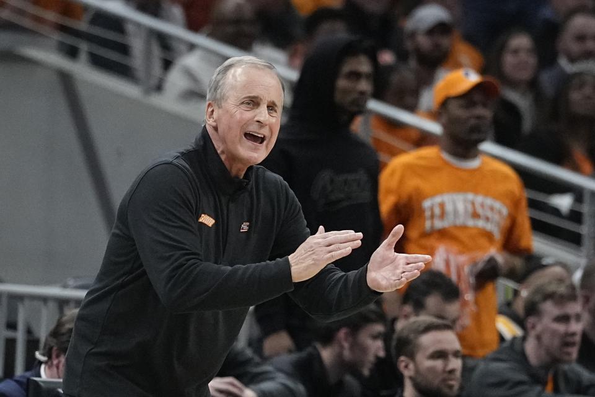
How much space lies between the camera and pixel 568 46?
18969mm

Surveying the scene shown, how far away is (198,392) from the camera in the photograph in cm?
681

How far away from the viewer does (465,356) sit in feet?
40.8

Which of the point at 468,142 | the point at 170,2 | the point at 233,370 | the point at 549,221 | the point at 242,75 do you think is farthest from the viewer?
the point at 170,2

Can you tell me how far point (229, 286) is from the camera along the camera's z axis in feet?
19.8

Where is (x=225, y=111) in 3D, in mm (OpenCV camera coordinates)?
(-187, -227, 6461)

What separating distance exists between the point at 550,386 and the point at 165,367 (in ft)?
18.5

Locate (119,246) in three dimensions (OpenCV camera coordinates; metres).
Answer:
(-0.46, 0.13, 6.48)

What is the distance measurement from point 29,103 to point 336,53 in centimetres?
600

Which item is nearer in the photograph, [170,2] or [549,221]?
[549,221]

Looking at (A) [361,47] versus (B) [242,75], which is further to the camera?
(A) [361,47]

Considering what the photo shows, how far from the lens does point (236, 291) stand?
604cm

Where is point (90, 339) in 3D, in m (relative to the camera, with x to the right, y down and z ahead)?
(-0.55, 0.37, 6.55)

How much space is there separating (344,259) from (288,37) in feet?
30.1

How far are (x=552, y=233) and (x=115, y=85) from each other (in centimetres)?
345

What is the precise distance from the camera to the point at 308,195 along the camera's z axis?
11.2 metres

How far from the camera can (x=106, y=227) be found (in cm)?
1736

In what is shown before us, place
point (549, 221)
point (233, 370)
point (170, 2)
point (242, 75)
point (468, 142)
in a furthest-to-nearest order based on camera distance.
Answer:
point (170, 2) > point (549, 221) > point (468, 142) > point (233, 370) > point (242, 75)

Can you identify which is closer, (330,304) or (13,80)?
(330,304)

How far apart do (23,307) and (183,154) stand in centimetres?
428

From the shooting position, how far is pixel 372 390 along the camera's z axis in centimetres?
1184

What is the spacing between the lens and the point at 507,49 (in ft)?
60.1

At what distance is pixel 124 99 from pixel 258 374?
22.1 ft
